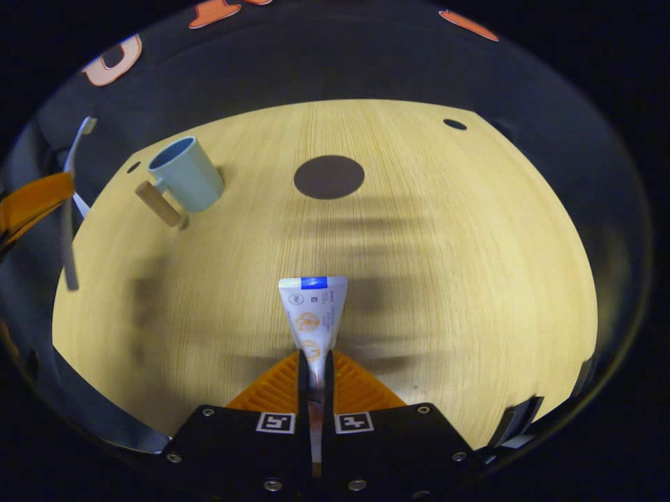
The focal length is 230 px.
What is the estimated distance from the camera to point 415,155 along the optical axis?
27.5 centimetres

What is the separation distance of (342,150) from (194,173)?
0.197 m

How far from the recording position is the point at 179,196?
0.703 feet

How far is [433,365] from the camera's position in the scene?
0.489ft

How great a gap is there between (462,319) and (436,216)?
0.122 metres

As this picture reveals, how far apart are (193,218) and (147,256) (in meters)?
0.090

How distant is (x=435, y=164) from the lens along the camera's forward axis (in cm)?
26.5

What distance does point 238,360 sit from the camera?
0.519 ft

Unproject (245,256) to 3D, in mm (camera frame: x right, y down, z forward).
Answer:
(-89, 6, 210)

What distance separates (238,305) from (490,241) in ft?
0.880

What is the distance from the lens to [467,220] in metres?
0.217

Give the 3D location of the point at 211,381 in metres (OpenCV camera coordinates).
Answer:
(-0.108, 0.134, 0.147)

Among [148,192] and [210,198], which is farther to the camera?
[210,198]

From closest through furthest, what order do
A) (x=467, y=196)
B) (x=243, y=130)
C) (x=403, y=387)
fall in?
1. (x=403, y=387)
2. (x=467, y=196)
3. (x=243, y=130)

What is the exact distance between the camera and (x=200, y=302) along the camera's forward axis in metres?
0.187

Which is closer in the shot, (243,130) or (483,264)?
(483,264)

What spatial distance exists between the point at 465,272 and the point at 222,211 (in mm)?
278

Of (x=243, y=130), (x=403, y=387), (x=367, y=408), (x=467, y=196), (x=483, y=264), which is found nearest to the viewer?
(x=367, y=408)

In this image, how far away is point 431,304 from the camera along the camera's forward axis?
176 mm

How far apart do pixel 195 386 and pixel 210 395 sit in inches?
0.74

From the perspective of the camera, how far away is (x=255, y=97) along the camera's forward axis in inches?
14.33

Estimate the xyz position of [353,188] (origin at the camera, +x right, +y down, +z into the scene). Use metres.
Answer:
(0.022, -0.080, 0.245)

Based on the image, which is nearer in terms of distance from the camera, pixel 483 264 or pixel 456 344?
pixel 456 344
